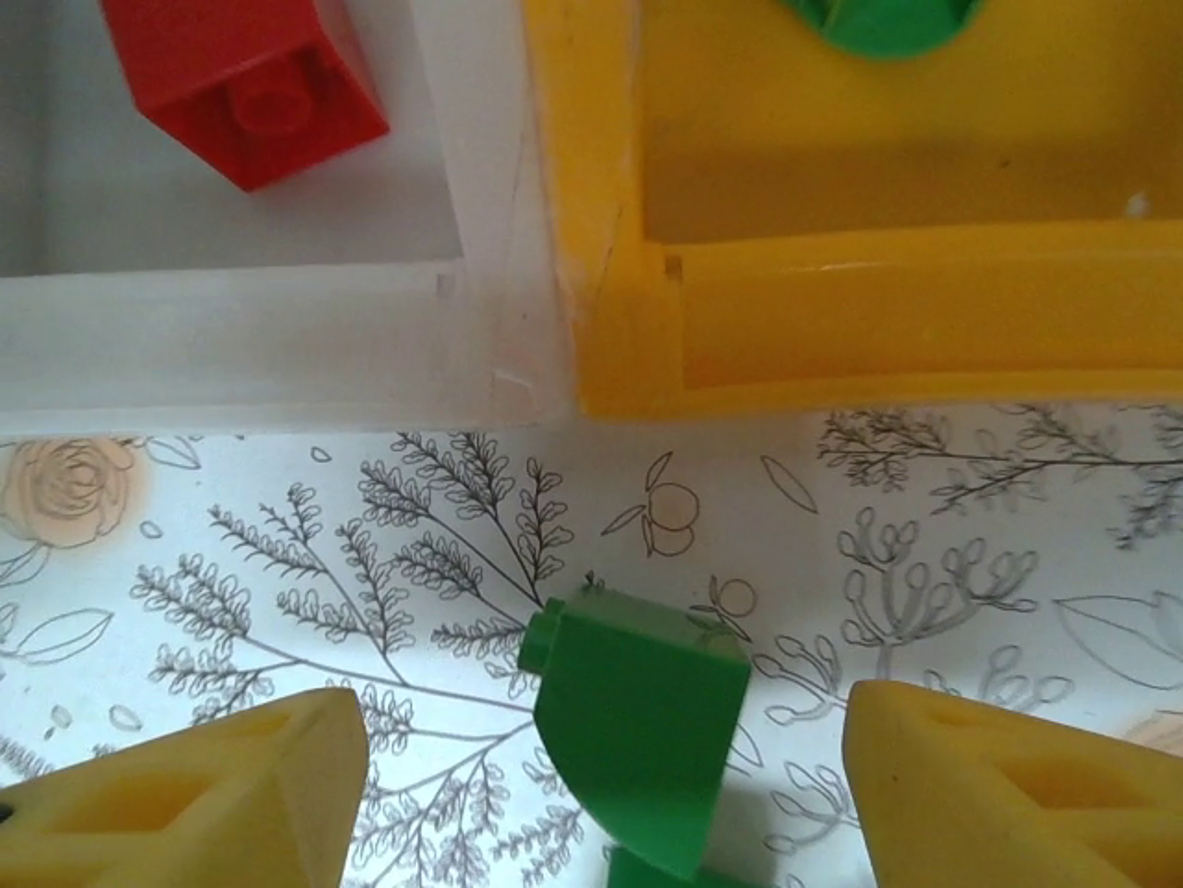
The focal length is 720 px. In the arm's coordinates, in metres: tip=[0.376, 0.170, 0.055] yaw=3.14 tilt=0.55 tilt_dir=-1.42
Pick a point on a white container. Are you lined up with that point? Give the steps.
White container: at (372, 291)
Spot straight below the gripper: (612, 695)
Gap right in the image ≈ -0.030 m
Gap up in the image ≈ 0.057 m
Image right, in the arm's axes = (cos(yaw), sin(yaw)) = (cos(3.14), sin(3.14)) = (-1.000, 0.002)
Image up, in the arm's axes = (-sin(yaw), cos(yaw)) = (-0.002, -1.000)
Move = gap right * image right + gap up * image up = -0.030 * (-1.000, 0.002) + 0.057 * (-0.002, -1.000) = (0.030, -0.057) m
New position = tip + move = (0.376, 0.170) + (0.030, -0.057) = (0.406, 0.113) m
Length of the move = sqrt(0.030^2 + (-0.057)^2) = 0.064 m
Lined up (within 0.02 m)? 0.064 >= 0.02, so no
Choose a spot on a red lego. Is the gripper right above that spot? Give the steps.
Red lego: at (261, 84)
Spot straight below the gripper: (612, 695)
Gap right in the image ≈ -0.055 m
Gap up in the image ≈ 0.098 m
Image right, in the arm's axes = (cos(yaw), sin(yaw)) = (cos(3.14), sin(3.14)) = (-1.000, 0.002)
Image up, in the arm's axes = (-sin(yaw), cos(yaw)) = (-0.002, -1.000)
Move = gap right * image right + gap up * image up = -0.055 * (-1.000, 0.002) + 0.098 * (-0.002, -1.000) = (0.055, -0.098) m
New position = tip + move = (0.376, 0.170) + (0.055, -0.098) = (0.431, 0.072) m
Length of the move = sqrt(0.055^2 + (-0.098)^2) = 0.112 m
Lined up (within 0.02 m)? 0.112 >= 0.02, so no
